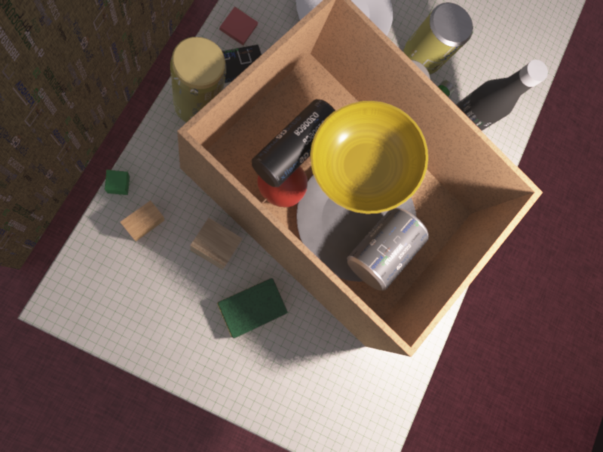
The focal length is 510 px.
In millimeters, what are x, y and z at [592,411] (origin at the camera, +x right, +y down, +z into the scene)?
(1051, 672, 1843)

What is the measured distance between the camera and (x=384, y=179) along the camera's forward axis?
71.8cm

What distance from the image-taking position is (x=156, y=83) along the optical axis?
5.550 ft

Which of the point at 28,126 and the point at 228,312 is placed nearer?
the point at 228,312

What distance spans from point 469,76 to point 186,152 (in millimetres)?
543

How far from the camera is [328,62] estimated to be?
2.736ft

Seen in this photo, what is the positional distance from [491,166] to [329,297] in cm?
30.0

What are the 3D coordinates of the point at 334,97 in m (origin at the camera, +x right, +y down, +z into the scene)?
(0.055, -0.214, 0.849)

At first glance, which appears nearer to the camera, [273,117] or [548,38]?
[273,117]

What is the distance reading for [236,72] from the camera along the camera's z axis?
0.822 m

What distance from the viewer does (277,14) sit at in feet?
2.802

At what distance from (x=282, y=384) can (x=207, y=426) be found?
3.020 feet

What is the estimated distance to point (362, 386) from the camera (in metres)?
0.787

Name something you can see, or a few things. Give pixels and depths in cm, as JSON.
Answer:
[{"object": "can", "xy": [387, 248], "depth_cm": 73.3}, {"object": "block", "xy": [117, 182], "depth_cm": 72.8}]

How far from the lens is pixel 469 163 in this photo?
766mm

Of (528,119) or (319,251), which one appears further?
(528,119)

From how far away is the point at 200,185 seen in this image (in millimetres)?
771

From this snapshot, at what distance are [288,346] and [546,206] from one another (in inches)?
59.99
